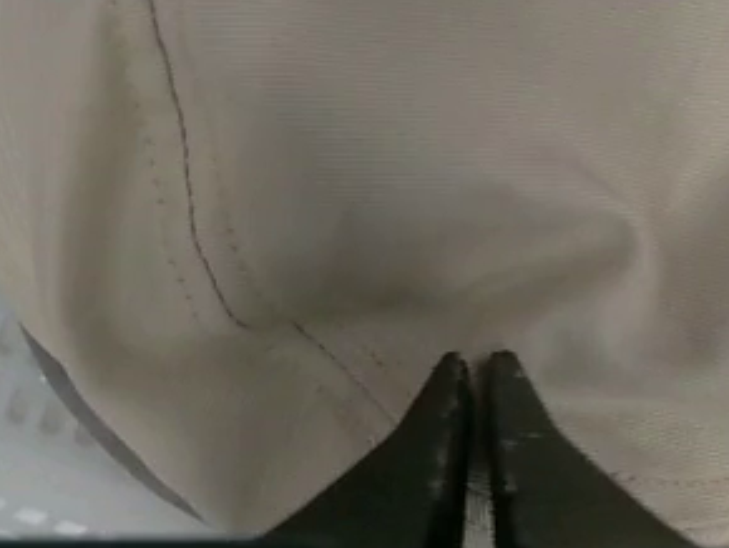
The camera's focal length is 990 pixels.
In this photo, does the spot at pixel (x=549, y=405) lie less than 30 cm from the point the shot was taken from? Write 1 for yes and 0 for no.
1

